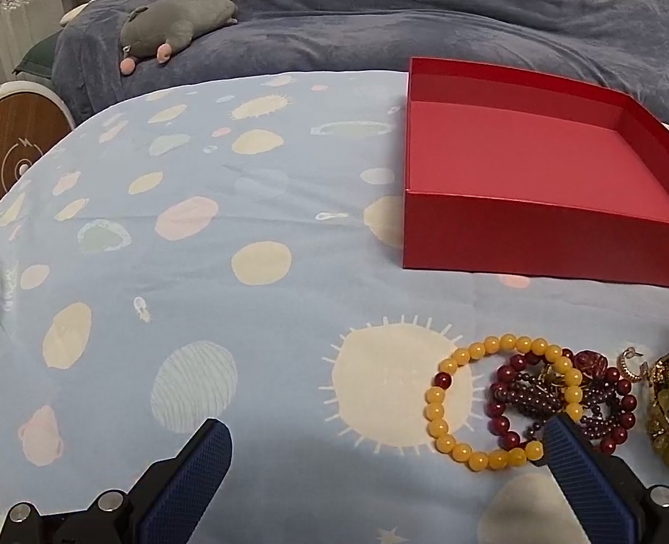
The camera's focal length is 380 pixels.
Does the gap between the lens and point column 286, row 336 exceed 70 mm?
Yes.
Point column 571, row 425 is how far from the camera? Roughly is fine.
Looks like 86 mm.
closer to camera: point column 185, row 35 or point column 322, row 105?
It's point column 322, row 105.
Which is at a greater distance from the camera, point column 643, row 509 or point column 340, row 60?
Point column 340, row 60 is further.
